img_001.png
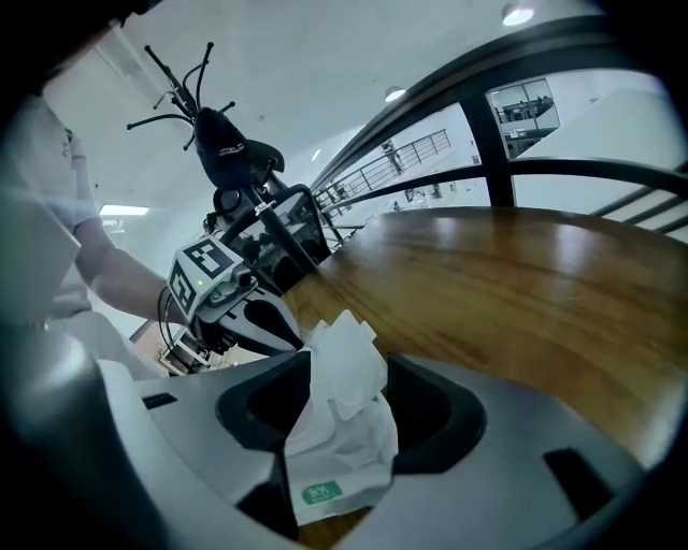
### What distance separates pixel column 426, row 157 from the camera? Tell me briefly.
Close to 436.9 centimetres.

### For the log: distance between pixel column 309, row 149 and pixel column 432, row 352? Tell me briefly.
Approximately 492.7 centimetres.

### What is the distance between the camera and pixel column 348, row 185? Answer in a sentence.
I'd say 457.9 centimetres.

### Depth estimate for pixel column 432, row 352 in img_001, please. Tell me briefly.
Maybe 14.1 centimetres.

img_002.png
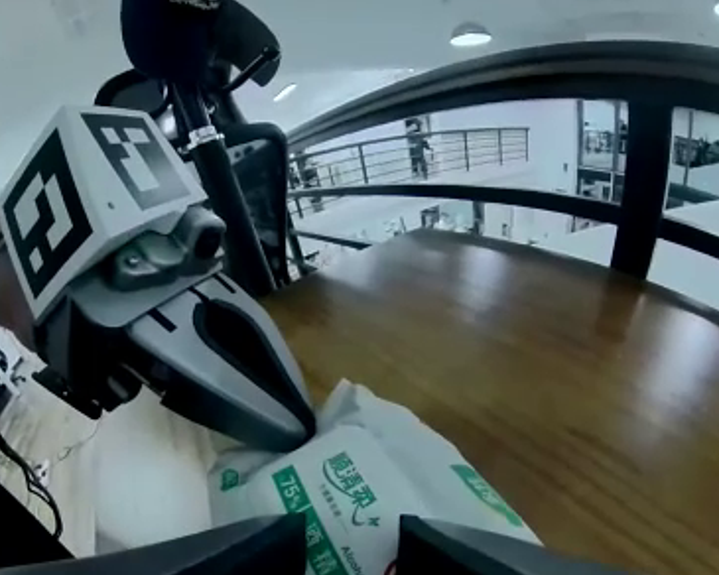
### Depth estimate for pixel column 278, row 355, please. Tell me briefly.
Close to 17.1 centimetres.

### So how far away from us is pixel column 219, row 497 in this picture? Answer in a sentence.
I'd estimate 10.9 centimetres.

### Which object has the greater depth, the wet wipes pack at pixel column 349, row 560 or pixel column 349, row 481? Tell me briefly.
Farther: pixel column 349, row 481

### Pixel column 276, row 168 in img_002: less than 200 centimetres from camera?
Yes

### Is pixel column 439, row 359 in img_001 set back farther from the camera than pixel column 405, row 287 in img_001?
No

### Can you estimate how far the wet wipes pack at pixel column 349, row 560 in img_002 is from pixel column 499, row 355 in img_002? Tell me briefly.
Approximately 20.2 centimetres.

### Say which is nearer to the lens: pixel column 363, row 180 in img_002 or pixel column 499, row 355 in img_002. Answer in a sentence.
Pixel column 499, row 355 in img_002 is closer to the camera.

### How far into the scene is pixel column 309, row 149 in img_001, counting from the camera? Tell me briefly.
Maybe 359.4 centimetres.

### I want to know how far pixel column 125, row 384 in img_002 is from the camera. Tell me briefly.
Looks like 13.5 centimetres.

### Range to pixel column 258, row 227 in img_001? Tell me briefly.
58.7 centimetres or so.

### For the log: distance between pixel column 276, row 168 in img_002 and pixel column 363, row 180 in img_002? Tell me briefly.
Approximately 461.6 centimetres.

